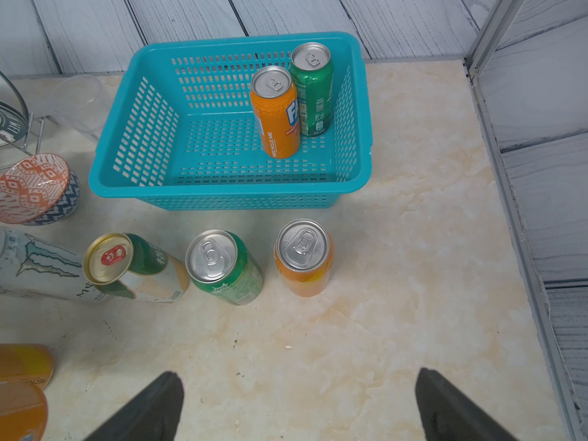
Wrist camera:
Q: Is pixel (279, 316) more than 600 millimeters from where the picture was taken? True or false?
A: False.
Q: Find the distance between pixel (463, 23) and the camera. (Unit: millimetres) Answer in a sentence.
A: I'd estimate 446 millimeters.
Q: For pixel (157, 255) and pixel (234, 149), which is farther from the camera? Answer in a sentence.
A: It's pixel (234, 149).
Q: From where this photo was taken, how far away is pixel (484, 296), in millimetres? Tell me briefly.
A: Approximately 316 millimeters.
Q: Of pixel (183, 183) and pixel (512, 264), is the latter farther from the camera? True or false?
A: False.
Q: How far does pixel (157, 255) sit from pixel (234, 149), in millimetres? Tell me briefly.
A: 224 millimeters or so.
